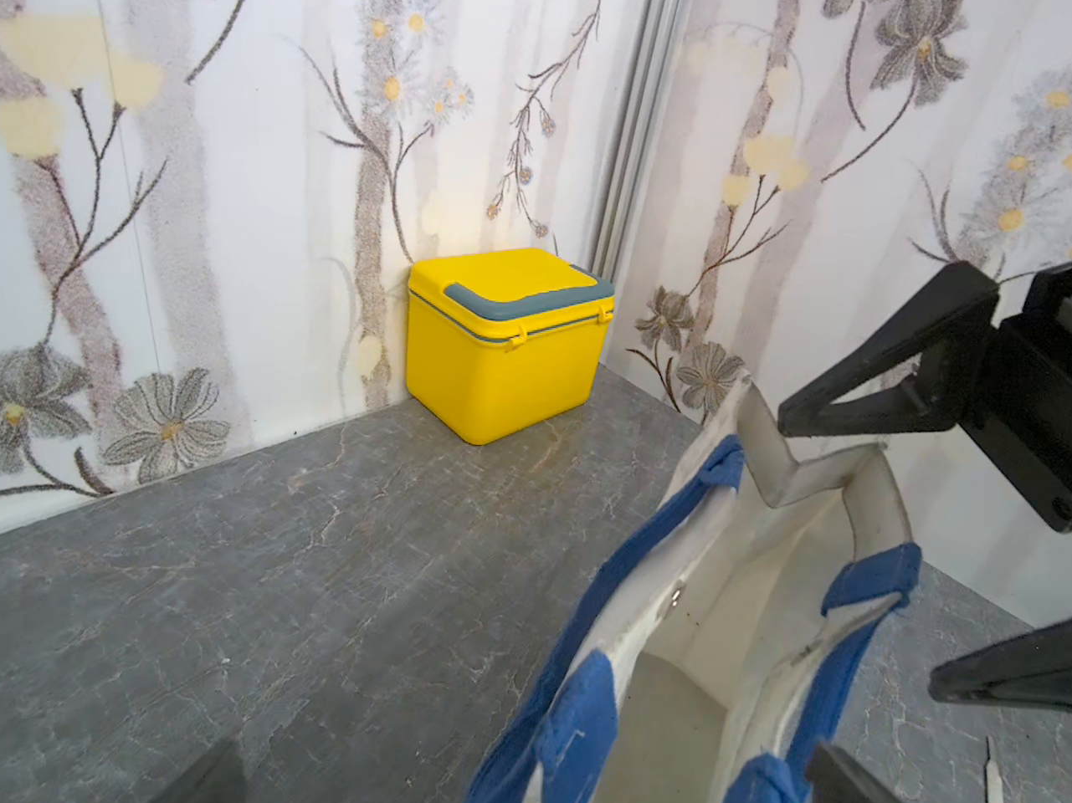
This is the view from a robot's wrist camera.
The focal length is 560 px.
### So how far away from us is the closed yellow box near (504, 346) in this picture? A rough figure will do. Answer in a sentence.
The closed yellow box near (504, 346) appears at a camera distance of 20 inches.

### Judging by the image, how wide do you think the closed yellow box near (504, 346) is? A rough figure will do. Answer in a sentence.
To fit around the closed yellow box near (504, 346), the fingers should spread 8 inches.

